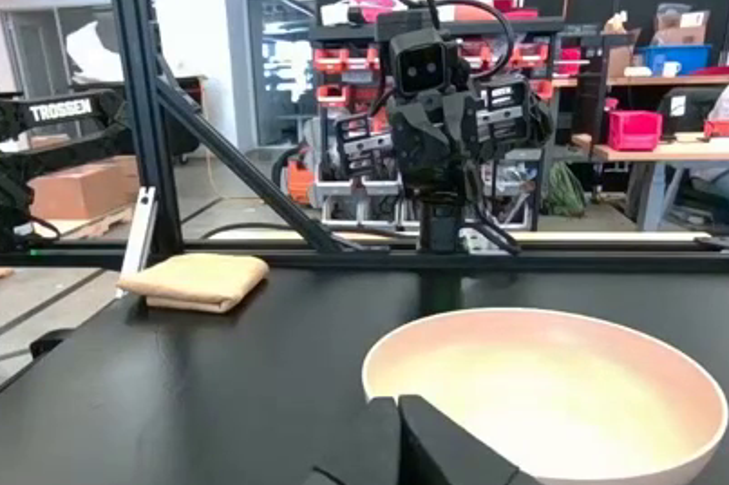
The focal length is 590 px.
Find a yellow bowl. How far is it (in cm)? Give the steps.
Location: (597, 408)
Endpoints: (419, 320), (704, 466)
Size in the image = √((704 - 419)² + (466 - 320)²) = 320 px
Actual size ≈ 19.7 cm
Distance = focal length · actual size / size in the image = 590 · 19.7 / 320 = 36.3 cm
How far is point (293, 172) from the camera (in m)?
3.441
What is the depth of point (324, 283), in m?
0.691
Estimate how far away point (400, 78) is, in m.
0.562
